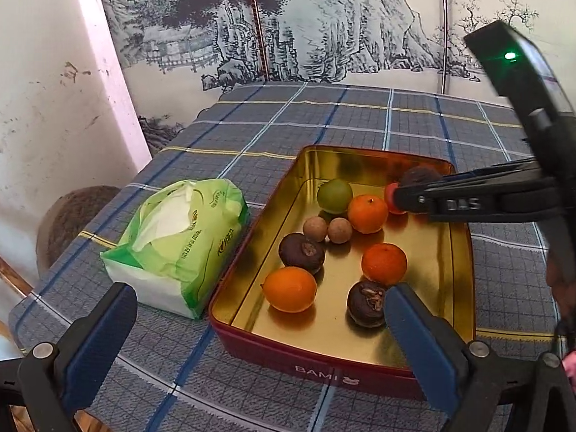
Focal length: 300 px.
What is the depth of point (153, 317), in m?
0.242
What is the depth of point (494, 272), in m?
0.216
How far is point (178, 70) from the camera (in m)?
0.836
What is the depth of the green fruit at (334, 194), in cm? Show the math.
Physical size ≈ 3.6 cm
Edge pixels: (326, 211), (342, 180)
Apparent size = √((342 - 326)² + (211 - 180)²) = 35 px
Depth = focal length × physical size / apparent size = 300 × 3.6 / 35 = 30.9 cm
